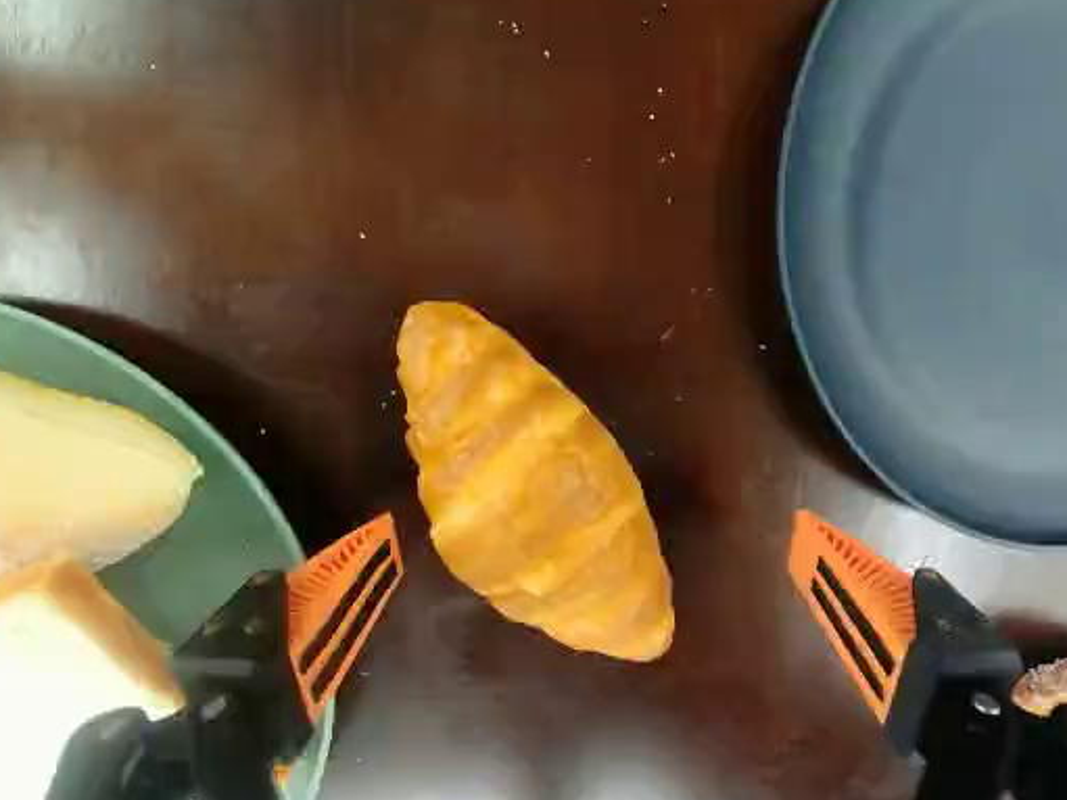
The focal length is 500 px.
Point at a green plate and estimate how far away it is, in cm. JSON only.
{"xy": [241, 510], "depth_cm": 16.5}
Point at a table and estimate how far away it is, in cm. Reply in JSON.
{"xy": [596, 105], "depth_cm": 17.1}
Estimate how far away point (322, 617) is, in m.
0.131
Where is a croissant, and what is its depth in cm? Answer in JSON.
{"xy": [539, 485], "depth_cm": 14.4}
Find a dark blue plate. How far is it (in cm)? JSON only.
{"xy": [1045, 218], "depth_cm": 18.8}
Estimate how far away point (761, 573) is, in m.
0.203
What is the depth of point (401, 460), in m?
0.182
